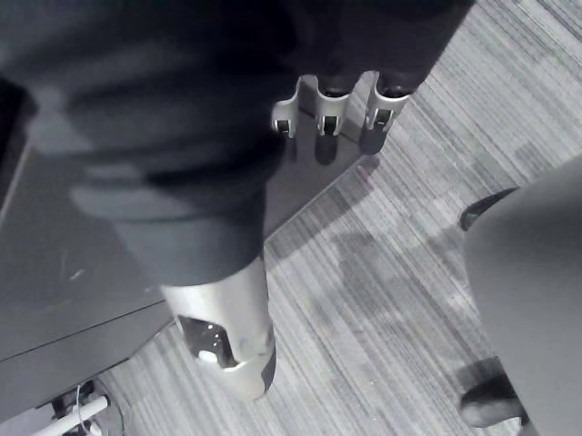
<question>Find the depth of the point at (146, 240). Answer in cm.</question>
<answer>Close to 7.6 cm.</answer>
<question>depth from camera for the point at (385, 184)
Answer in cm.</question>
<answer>That's 59.7 cm.</answer>
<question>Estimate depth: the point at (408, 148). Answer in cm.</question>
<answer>Maybe 57.5 cm.</answer>
